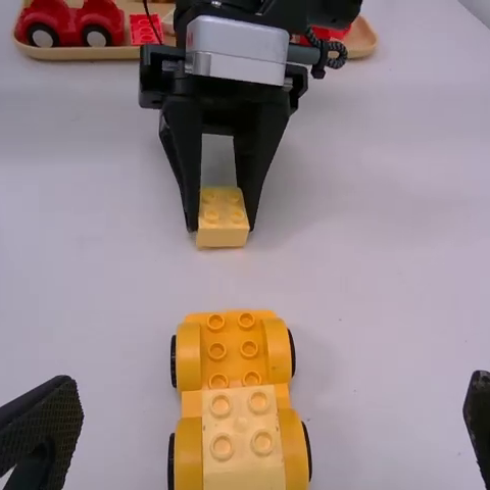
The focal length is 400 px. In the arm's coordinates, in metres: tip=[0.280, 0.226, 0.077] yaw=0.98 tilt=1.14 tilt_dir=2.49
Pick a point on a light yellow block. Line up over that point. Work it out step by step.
Light yellow block: pixel (243, 434)
Spot straight below the gripper: (249, 466)
Offset right in the image ≈ -0.003 m
Offset up in the image ≈ 0.011 m
Image right, in the arm's axes = (cos(yaw), sin(yaw)) = (cos(0.98), sin(0.98)) = (0.557, 0.830)
Image up, in the arm's axes = (-sin(yaw), cos(yaw)) = (-0.830, 0.557)
Move = offset right · image right + offset up · image up = -0.003 · (0.557, 0.830) + 0.011 · (-0.830, 0.557) = (-0.011, 0.004) m
Target = tip + move = (0.280, 0.226) + (-0.011, 0.004) = (0.269, 0.230) m
Distance to move = √((-0.011)² + 0.004²) = 0.012 m
Already lined up (within 0.02 m)? 0.012 < 0.02, so yes
